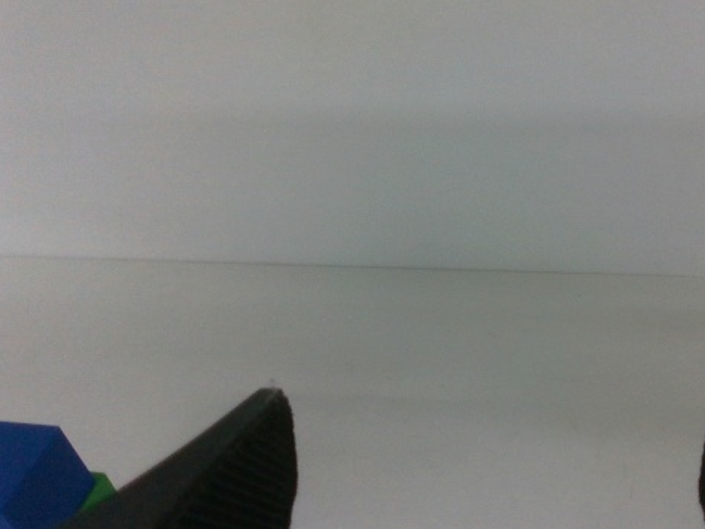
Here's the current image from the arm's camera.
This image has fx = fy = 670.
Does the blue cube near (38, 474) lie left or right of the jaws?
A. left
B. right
A. left
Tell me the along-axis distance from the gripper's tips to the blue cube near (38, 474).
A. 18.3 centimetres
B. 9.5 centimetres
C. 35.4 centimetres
A. 18.3 centimetres
